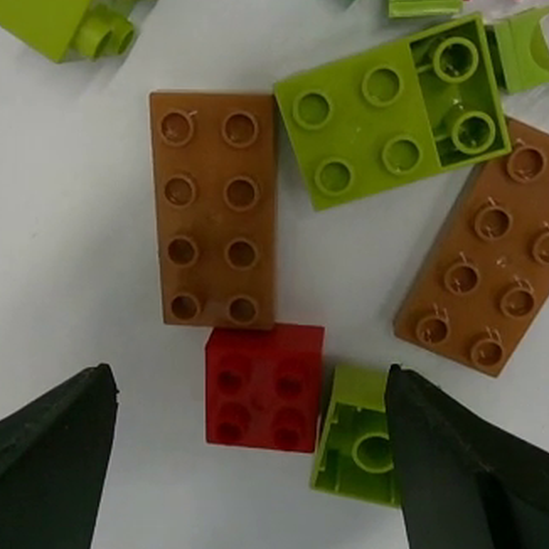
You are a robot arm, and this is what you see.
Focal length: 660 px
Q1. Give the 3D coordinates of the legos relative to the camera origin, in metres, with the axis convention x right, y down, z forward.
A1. (-0.015, -0.024, 0.172)

